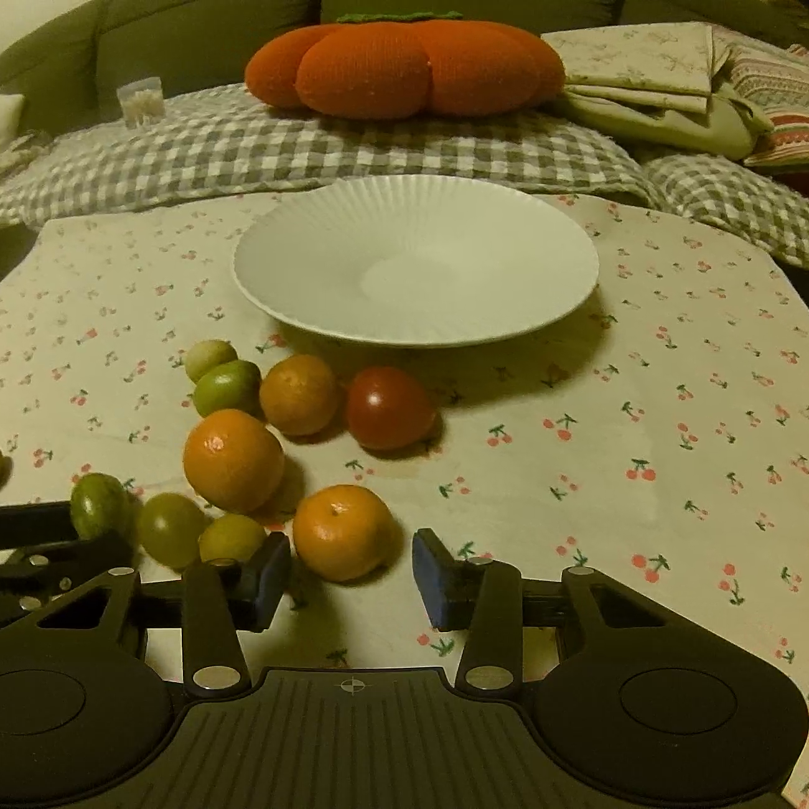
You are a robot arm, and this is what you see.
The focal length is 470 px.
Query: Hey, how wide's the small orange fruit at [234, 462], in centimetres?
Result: 4.0 cm
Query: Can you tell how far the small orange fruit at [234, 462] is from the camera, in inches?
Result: 6.4 in
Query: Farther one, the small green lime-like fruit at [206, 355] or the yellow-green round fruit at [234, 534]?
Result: the small green lime-like fruit
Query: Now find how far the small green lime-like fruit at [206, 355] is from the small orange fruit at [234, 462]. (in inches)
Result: 3.3 in
